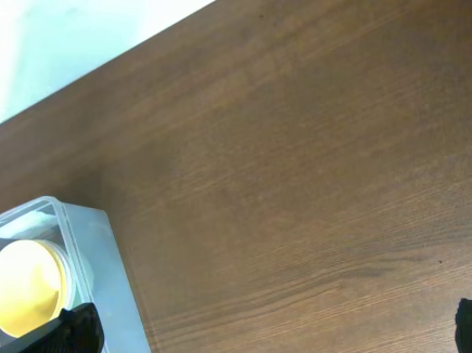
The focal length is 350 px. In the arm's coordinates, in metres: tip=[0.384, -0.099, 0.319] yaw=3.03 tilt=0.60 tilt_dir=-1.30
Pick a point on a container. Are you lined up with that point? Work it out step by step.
Container: at (69, 225)
Where the gripper would land, going straight down: (341, 258)
Offset right in the picture ≈ -0.305 m
Offset up in the picture ≈ 0.034 m
Picture right, in the arm's axes = (cos(yaw), sin(yaw)) = (cos(3.03), sin(3.03)) = (-0.994, 0.111)
Picture up, in the arm's axes = (-sin(yaw), cos(yaw)) = (-0.111, -0.994)
Move = offset right × picture right + offset up × picture up = -0.305 × (-0.994, 0.111) + 0.034 × (-0.111, -0.994) = (0.299, -0.068) m
Goal = tip + move = (0.384, -0.099) + (0.299, -0.068) = (0.683, -0.167) m
Distance to move = √(0.299² + (-0.068)²) = 0.307 m
Lined up (within 0.02 m)? 0.307 ≥ 0.02, so no
